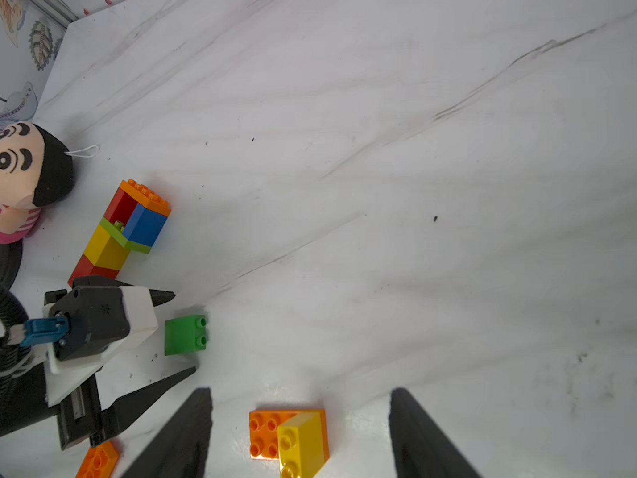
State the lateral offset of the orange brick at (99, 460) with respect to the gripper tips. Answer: Left by 0.202 m.
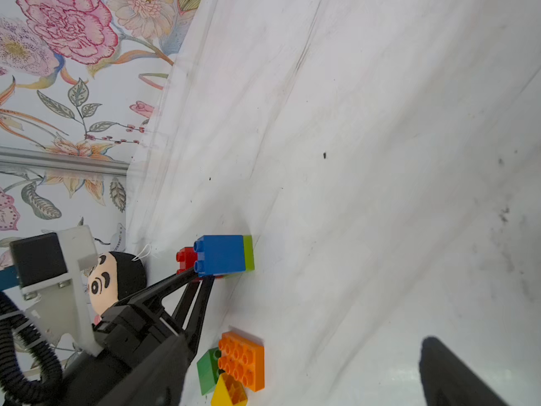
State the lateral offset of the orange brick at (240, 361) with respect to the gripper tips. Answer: Left by 0.056 m.
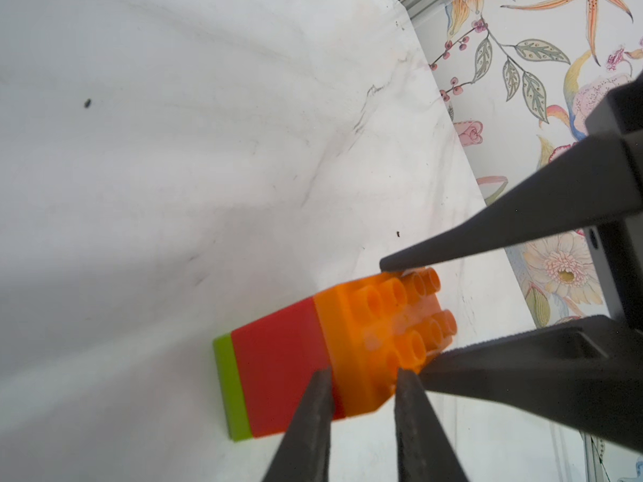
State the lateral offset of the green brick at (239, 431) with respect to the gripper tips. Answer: Left by 0.040 m.
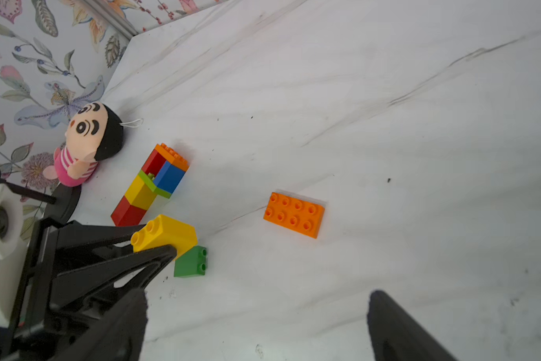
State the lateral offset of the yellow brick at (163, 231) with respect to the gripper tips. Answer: Left by 0.068 m.
